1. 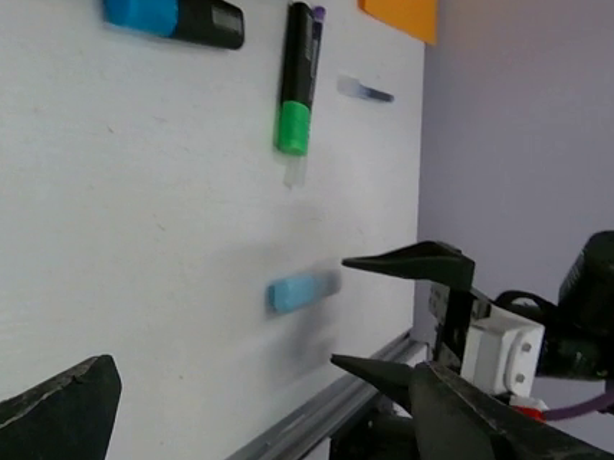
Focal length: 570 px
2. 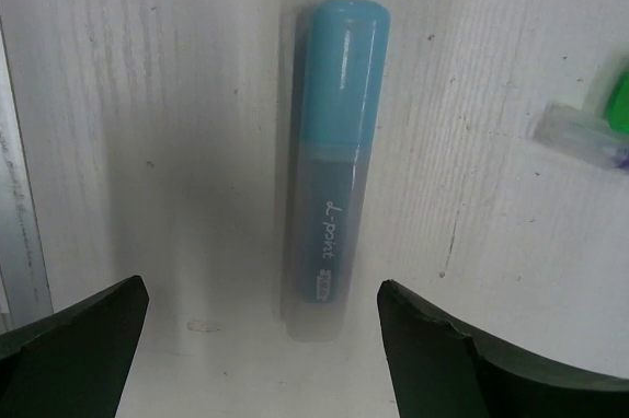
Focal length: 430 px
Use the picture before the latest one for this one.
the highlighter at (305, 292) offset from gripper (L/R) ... 0.022 m to the right
